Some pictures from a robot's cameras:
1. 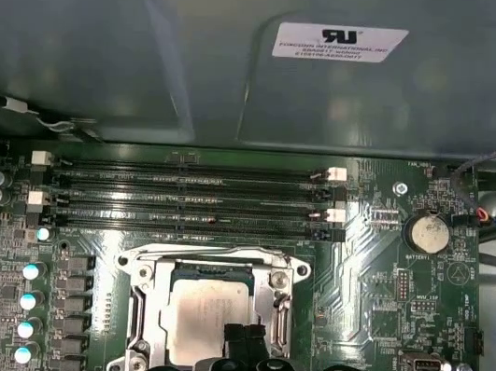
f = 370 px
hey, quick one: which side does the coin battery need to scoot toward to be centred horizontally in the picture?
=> left
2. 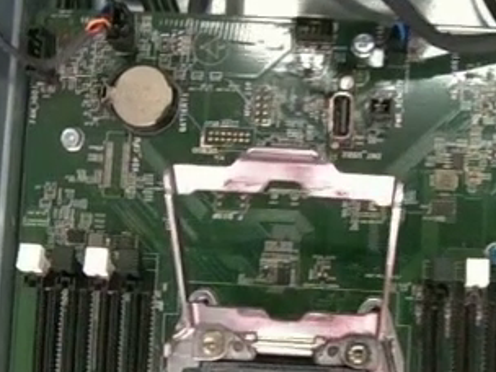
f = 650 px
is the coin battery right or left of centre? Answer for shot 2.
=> left
